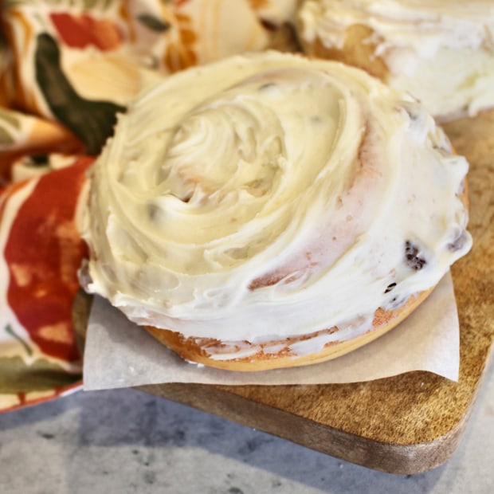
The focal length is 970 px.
Looking through the camera, the frosted cinnamon roll at (272, 211) is about 267 mm away.
Between point (135, 245) and point (478, 176), the one that comes first in depth is point (135, 245).
From the lens, the parchment paper at (367, 362) is about 286 mm away.
The depth of point (417, 245) is 268 mm.
Point (200, 240) has a depth from the camera of 270 mm.
Taking depth into account, the frosted cinnamon roll at (272, 211) and the parchment paper at (367, 362) are 56 mm apart.
